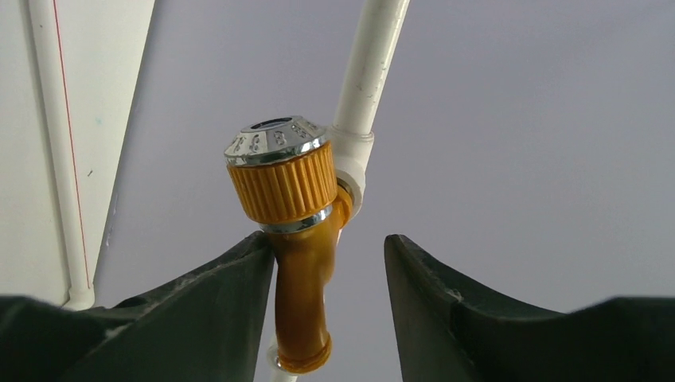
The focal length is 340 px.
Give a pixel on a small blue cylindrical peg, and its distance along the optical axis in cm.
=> no small blue cylindrical peg in view
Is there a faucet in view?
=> yes
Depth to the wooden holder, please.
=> wooden holder not visible
